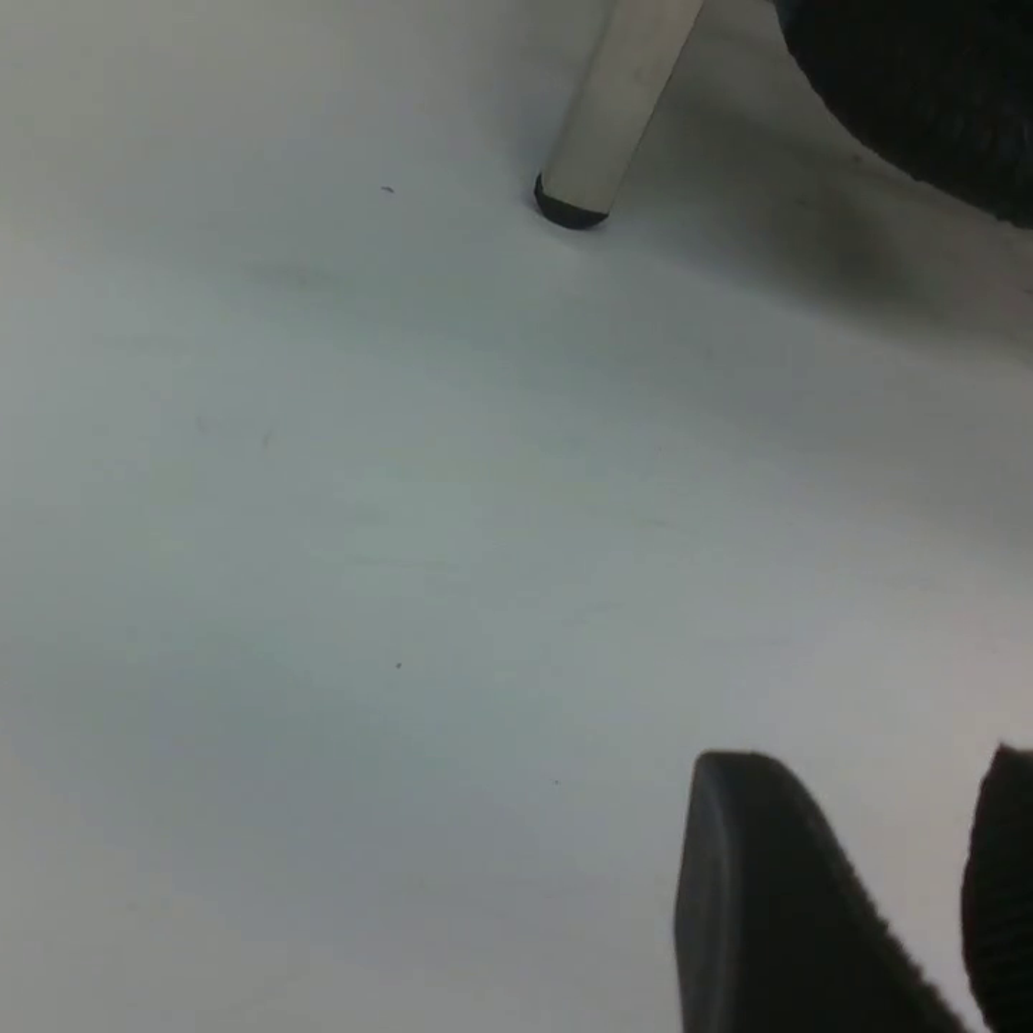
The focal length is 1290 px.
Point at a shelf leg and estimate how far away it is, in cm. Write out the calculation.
Pixel: (609, 115)
Opposite edges: (575, 88), (648, 121)
Apparent size = √((648 − 575)² + (121 − 88)²) = 80 px
Real size ≈ 2.0 cm
Depth = focal length × real size / apparent size = 1290 × 2.0 / 80 = 32.2 cm
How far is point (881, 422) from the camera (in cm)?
33.7
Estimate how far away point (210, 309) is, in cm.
29.0
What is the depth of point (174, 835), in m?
0.206
